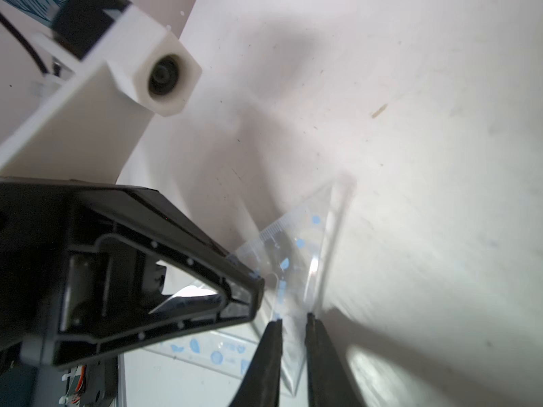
Is the spot at pixel (x=470, y=246) or is the spot at pixel (x=353, y=205) the farther one from the camera?
[A] the spot at pixel (x=470, y=246)
[B] the spot at pixel (x=353, y=205)
B
Give me the range from the camera to the spot at pixel (x=479, y=360).
[A] 1.5 in
[B] 2.3 in
B
What is the distance between the camera and the spot at pixel (x=57, y=283)?
[A] 1.0 in
[B] 0.6 in
[C] 1.8 in
[D] 3.1 in
D
Find the depth of the spot at pixel (x=453, y=52).
[A] 6.4 in
[B] 13.7 in
[C] 3.0 in
[D] 29.3 in
C
Compute the depth of the spot at pixel (x=395, y=350) in camera coordinates.
[A] 1.6 in
[B] 2.9 in
B
